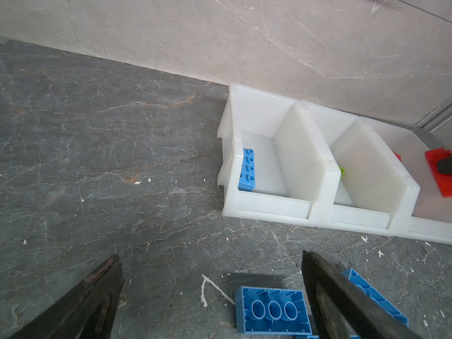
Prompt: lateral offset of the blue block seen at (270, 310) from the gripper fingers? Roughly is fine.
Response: Should be 5 cm to the right.

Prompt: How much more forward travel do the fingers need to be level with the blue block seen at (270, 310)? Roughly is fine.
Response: About 4 cm along the axis.

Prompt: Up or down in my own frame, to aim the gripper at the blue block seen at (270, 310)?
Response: It's down in the gripper's frame.

